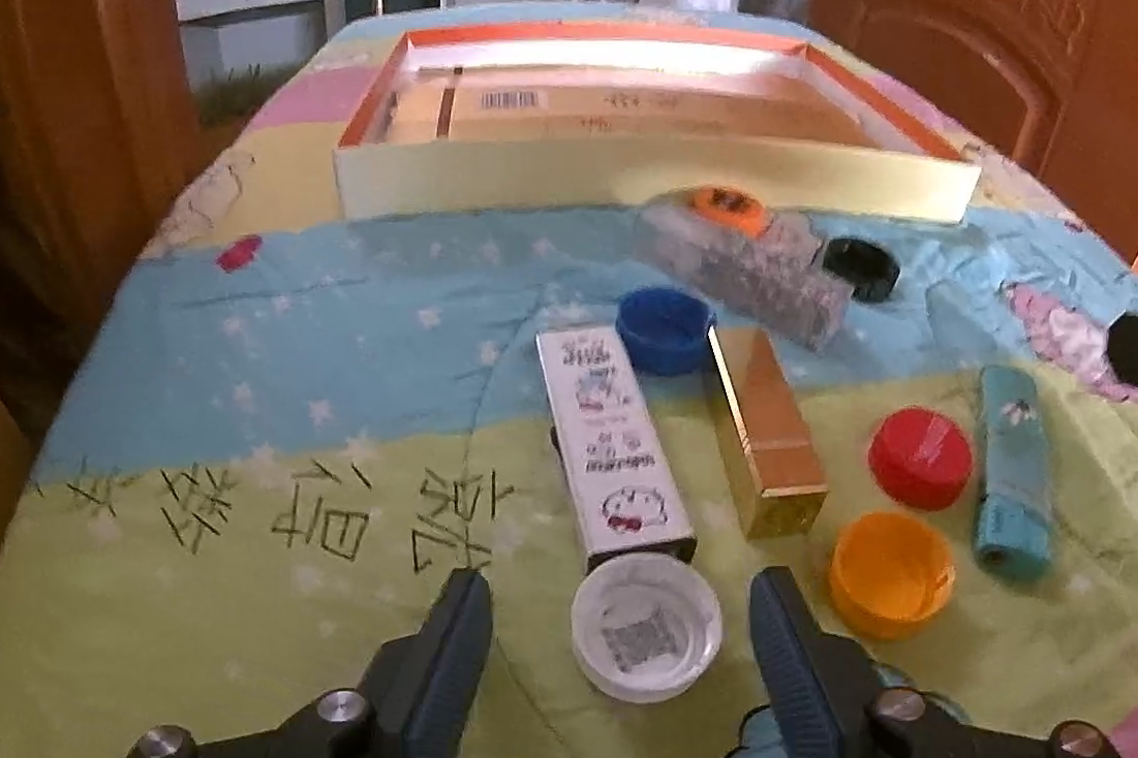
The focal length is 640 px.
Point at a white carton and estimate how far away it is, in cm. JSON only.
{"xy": [620, 481], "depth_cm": 14.8}
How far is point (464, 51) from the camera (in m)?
0.382
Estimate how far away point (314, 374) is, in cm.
17.5
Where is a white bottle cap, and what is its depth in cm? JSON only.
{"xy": [643, 617], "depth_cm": 13.1}
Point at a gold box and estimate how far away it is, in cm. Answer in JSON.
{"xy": [775, 477], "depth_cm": 14.5}
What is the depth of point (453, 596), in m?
0.105
